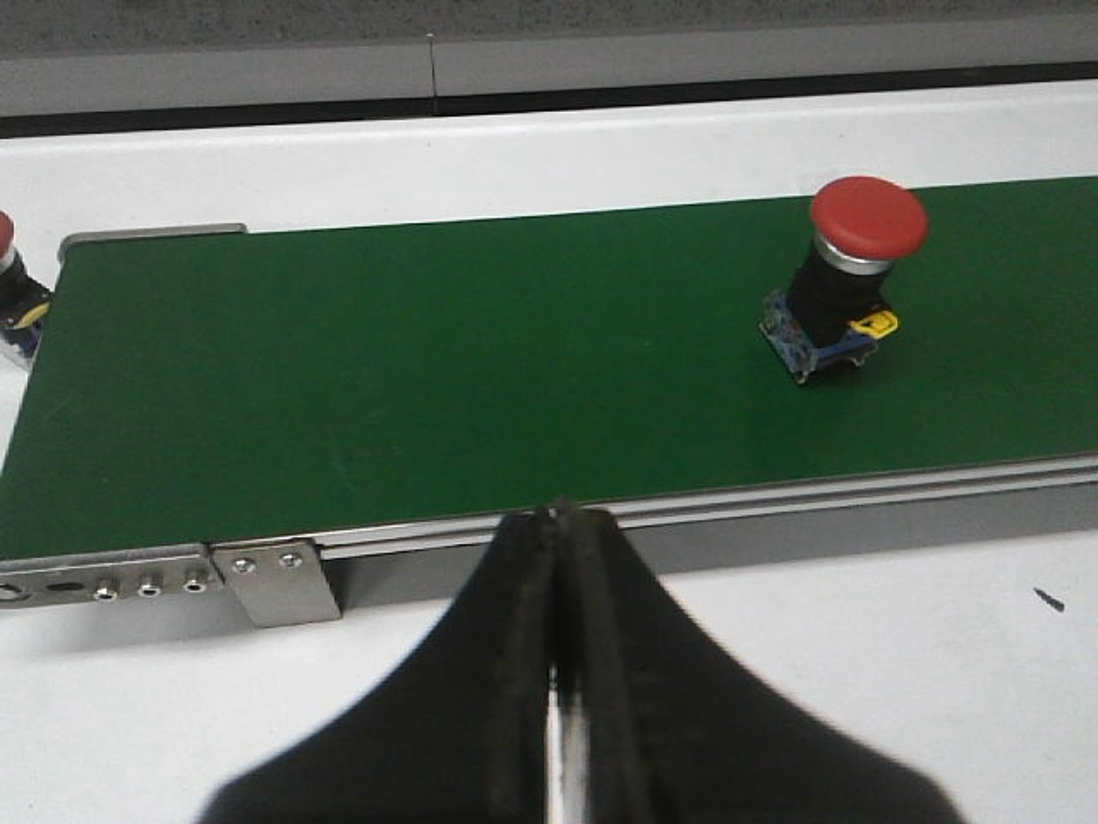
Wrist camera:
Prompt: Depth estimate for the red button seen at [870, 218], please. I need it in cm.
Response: Around 28.0 cm.

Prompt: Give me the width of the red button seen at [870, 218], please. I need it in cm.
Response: About 3.7 cm.

